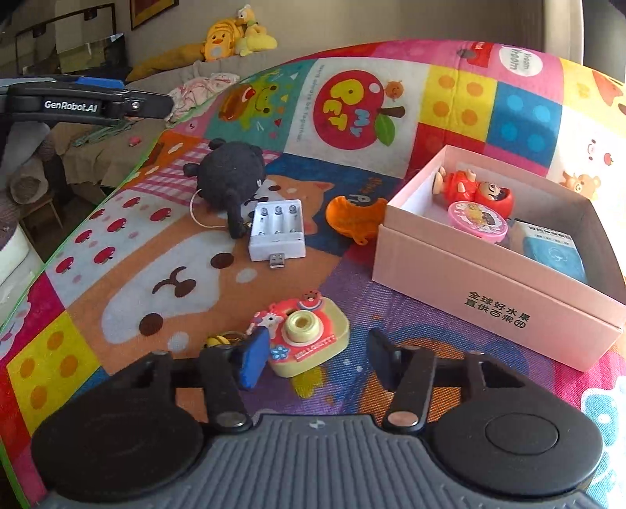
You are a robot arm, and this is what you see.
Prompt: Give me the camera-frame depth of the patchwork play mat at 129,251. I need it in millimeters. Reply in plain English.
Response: The patchwork play mat at 129,251 has a depth from the camera of 270 mm.

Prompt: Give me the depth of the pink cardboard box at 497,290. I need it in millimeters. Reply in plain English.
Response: The pink cardboard box at 497,290 has a depth from the camera of 160 mm.

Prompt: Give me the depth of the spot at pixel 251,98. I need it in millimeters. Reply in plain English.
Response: The spot at pixel 251,98 has a depth from the camera of 467 mm.

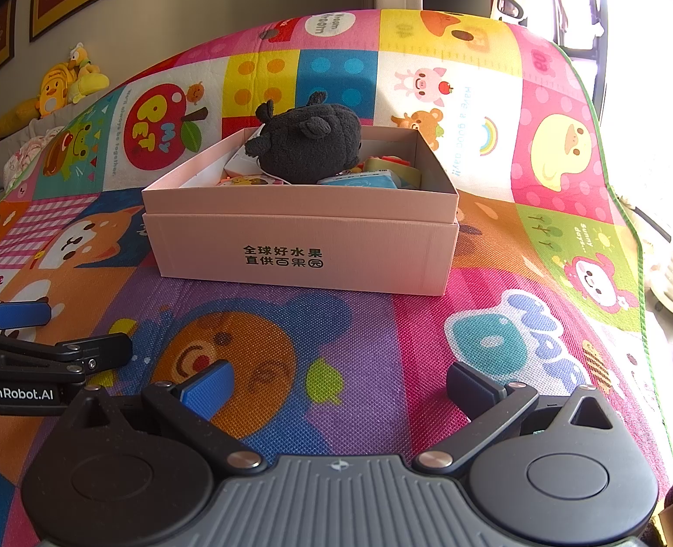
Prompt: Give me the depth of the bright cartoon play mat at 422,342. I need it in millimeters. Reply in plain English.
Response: The bright cartoon play mat at 422,342 has a depth from the camera of 169 mm.

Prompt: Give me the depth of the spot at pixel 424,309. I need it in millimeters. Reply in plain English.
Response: The spot at pixel 424,309 has a depth from the camera of 189 mm.

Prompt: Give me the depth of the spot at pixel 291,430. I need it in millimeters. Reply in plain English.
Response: The spot at pixel 291,430 has a depth from the camera of 128 mm.

